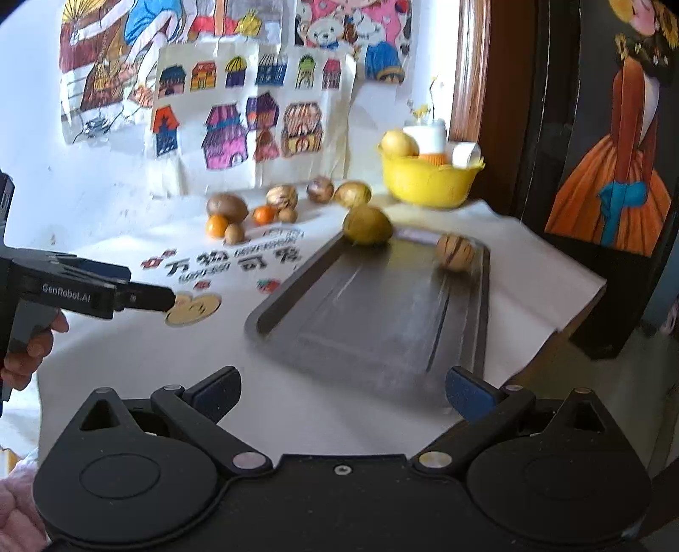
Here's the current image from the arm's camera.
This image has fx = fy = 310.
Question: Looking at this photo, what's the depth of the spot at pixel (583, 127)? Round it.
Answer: Depth: 58 centimeters.

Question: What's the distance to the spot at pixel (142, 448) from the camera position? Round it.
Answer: I'd estimate 5 centimeters.

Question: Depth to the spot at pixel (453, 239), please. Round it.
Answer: Approximately 36 centimeters.

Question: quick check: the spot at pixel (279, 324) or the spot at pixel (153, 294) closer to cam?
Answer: the spot at pixel (153, 294)

